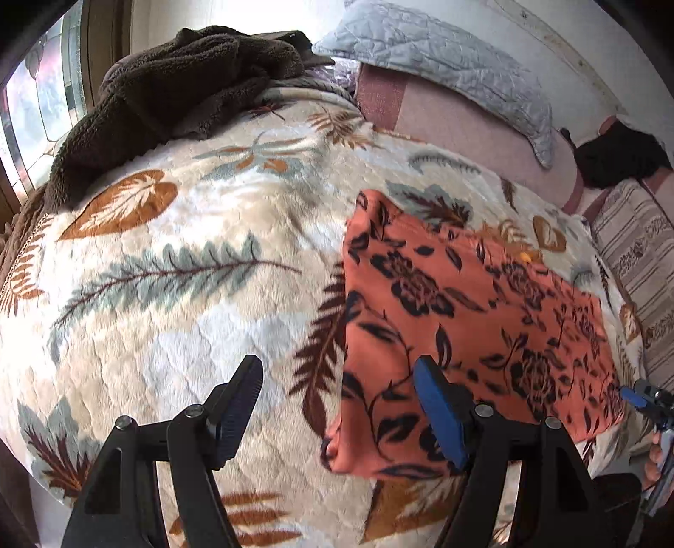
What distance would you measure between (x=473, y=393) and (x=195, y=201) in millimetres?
308

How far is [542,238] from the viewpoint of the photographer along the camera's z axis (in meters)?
0.41

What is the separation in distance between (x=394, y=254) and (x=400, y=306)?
0.214ft

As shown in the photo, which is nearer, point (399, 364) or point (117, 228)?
point (399, 364)

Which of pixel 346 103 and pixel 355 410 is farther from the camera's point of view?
pixel 346 103

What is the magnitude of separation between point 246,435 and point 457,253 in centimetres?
25.6

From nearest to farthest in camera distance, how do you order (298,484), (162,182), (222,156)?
(298,484) < (162,182) < (222,156)

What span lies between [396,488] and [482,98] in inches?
25.79

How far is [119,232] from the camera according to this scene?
7.66 inches

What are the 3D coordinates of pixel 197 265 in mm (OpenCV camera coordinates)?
(-116, -8, 195)

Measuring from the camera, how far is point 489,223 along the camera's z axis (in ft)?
1.19

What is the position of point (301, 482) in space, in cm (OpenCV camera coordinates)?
(-2.2, 12.8, 12.3)

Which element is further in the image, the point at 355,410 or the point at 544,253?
the point at 544,253

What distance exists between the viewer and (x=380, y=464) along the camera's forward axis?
4.62 inches

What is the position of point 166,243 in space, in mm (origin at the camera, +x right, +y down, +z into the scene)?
(-156, -31, 202)

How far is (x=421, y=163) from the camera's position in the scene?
1.373 ft

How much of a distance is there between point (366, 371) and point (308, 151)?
28.8 centimetres

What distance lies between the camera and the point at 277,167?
281 mm

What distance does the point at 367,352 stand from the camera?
155 mm

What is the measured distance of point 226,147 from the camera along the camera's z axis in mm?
308

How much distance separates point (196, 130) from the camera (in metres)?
0.31

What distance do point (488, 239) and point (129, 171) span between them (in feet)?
1.56

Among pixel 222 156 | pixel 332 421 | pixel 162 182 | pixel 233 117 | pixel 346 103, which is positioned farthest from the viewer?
pixel 346 103
